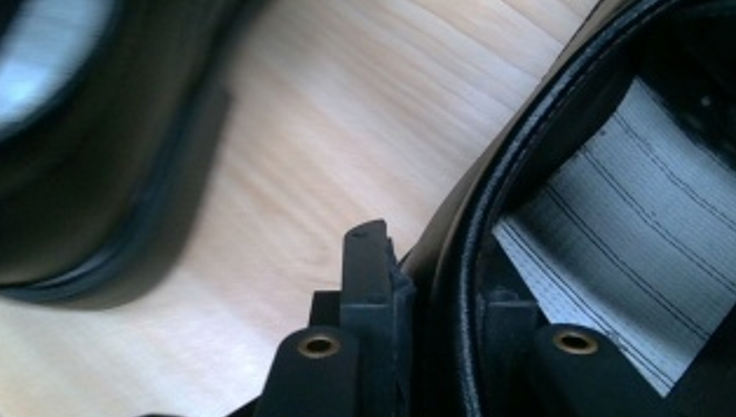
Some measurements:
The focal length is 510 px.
Taking depth into account, the striped white insole at pixel (652, 235) and the point at (141, 265) are 18 centimeters apart.
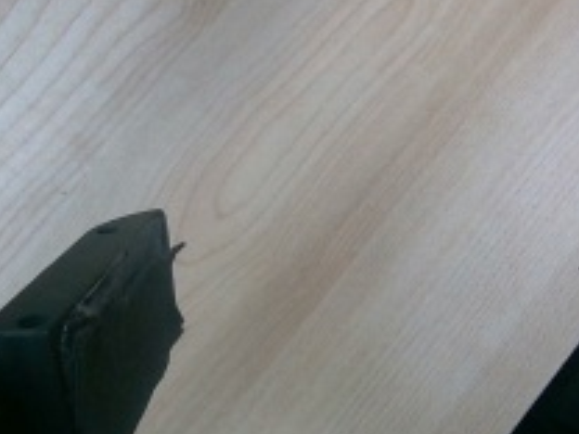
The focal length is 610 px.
Taking depth into account, the worktop at pixel (315, 132) and the point at (566, 118) are 9 centimeters apart.
